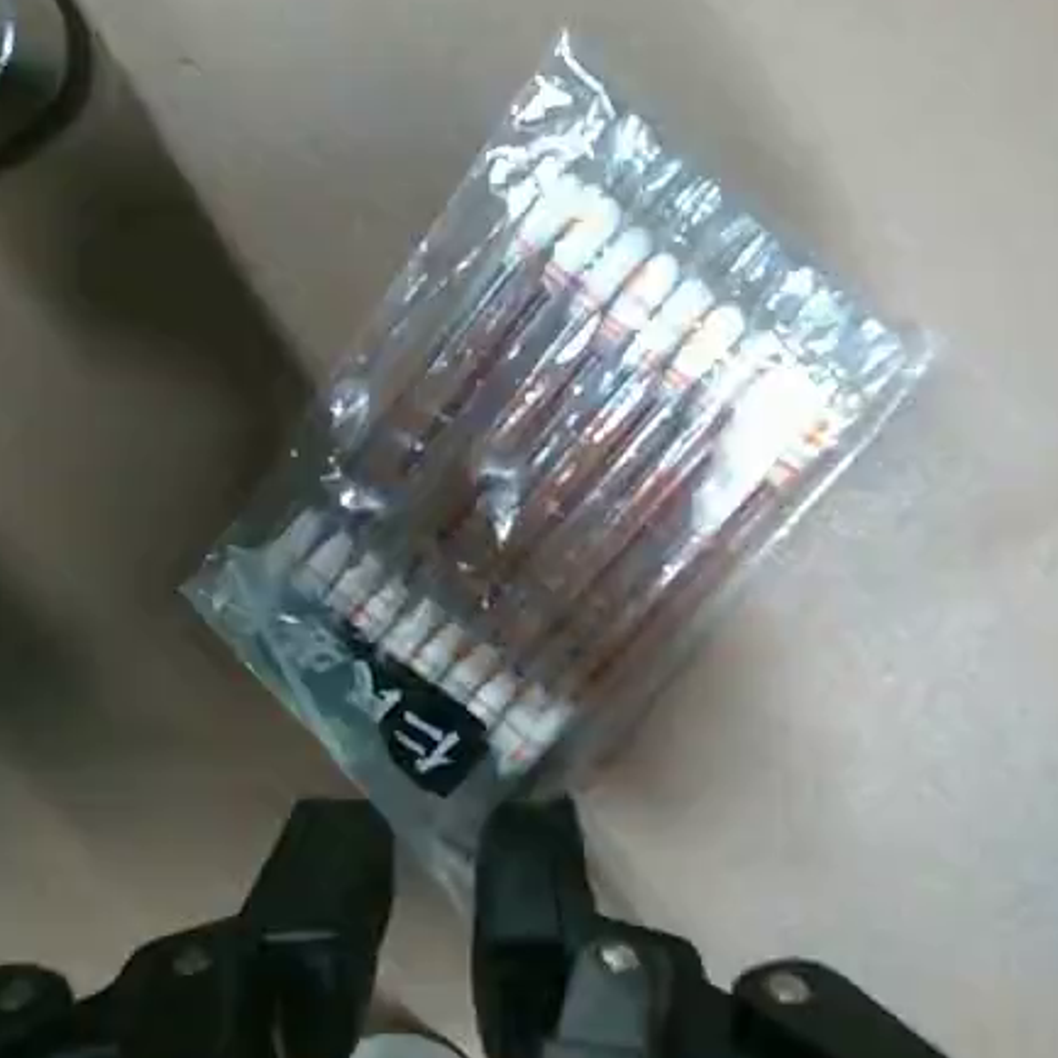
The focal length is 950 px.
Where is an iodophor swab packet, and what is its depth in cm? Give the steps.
Position in the image: (558, 472)
Endpoints: (302, 720), (739, 210)
Apparent size = √((739 − 302)² + (720 − 210)²) = 672 px
Actual size ≈ 11.1 cm
Depth = focal length × actual size ÷ apparent size = 950 × 11.1 ÷ 672 = 15.7 cm
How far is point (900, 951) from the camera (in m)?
0.169
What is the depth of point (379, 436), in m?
0.155
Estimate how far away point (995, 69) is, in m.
0.134
